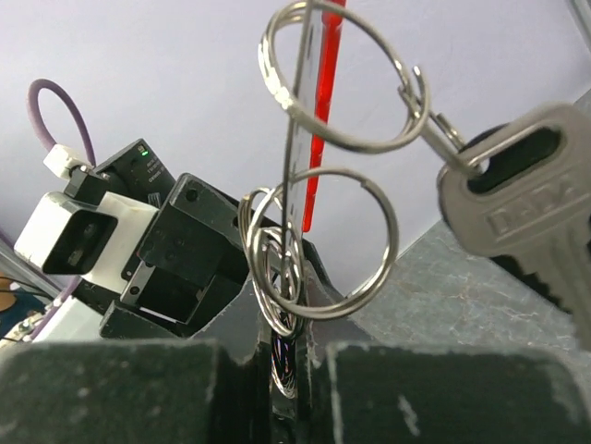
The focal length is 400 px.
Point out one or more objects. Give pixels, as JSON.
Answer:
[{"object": "silver rings", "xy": [334, 88]}]

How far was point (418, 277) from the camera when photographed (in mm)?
630

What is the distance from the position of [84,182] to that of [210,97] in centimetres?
46.4

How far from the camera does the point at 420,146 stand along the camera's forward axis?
733mm

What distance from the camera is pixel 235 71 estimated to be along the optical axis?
0.64 metres

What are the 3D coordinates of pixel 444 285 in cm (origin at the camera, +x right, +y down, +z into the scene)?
(21.6, 9.2, 58.1)

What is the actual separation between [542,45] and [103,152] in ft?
2.55

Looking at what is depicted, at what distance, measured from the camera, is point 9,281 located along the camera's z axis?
2.296 ft

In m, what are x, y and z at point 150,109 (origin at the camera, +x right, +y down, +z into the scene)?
(-0.234, -0.180, 0.637)

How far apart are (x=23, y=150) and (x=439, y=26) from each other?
0.71 meters

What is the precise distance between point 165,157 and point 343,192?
31.8 centimetres

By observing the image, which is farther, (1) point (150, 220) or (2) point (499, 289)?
(2) point (499, 289)

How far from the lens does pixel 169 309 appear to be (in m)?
0.26

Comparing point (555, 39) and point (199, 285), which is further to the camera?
point (555, 39)

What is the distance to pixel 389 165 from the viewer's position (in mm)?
735

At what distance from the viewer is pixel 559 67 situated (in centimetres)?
72.6

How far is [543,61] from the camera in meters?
0.72

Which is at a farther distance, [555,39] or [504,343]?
[555,39]
